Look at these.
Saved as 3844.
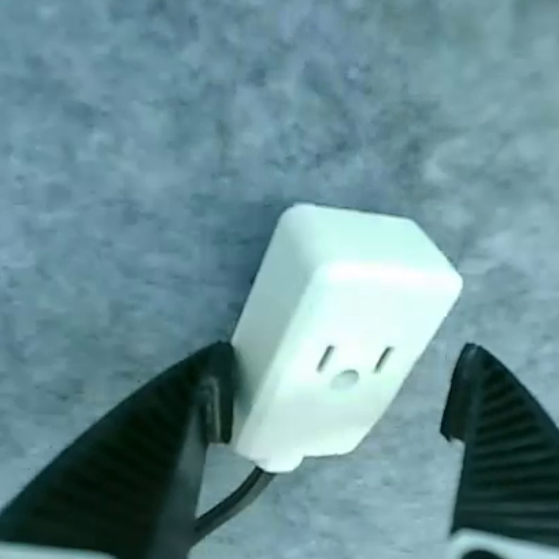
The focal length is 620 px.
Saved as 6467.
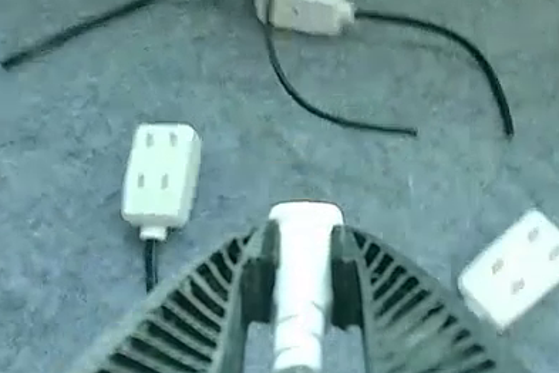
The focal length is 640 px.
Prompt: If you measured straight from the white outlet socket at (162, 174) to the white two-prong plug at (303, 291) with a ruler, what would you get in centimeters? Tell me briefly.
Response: approx 21.1 centimeters

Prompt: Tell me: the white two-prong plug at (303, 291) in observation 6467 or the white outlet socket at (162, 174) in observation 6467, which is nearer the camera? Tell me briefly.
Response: The white two-prong plug is nearer.

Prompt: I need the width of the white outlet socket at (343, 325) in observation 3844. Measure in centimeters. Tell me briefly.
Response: Roughly 3.2 centimeters.

